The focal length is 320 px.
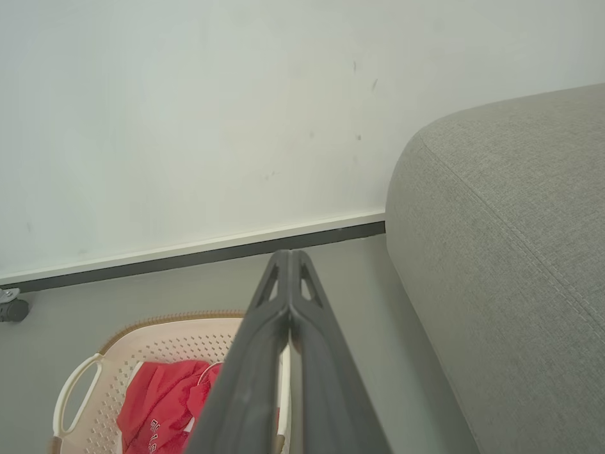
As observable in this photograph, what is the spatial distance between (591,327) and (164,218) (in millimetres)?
738

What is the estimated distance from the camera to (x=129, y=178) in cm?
66.5

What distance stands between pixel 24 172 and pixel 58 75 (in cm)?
23.7

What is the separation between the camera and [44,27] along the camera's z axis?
509 millimetres

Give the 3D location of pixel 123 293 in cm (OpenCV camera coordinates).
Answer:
(-42.5, 15.9, 73.2)

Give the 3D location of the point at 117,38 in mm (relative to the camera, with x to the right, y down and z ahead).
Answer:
(-302, -307, 525)

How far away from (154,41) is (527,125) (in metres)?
0.558

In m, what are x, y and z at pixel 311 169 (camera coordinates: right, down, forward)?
(0.019, -0.119, 0.669)

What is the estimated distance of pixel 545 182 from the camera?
0.282 metres

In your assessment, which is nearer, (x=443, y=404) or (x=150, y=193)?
(x=443, y=404)

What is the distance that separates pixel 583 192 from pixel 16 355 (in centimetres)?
97.1

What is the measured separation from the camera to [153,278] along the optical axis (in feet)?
2.489

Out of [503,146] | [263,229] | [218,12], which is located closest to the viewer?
[503,146]

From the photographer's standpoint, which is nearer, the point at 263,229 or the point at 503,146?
the point at 503,146

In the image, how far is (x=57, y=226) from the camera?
0.726 m

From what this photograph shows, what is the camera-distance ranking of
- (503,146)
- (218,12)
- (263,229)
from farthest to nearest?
(263,229) > (218,12) > (503,146)

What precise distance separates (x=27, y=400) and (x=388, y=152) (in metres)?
0.842

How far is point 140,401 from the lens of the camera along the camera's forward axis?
44.8 centimetres

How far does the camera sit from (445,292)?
0.346m

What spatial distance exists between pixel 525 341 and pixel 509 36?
544mm

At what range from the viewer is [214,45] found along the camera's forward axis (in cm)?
53.8

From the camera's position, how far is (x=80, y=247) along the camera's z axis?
763mm
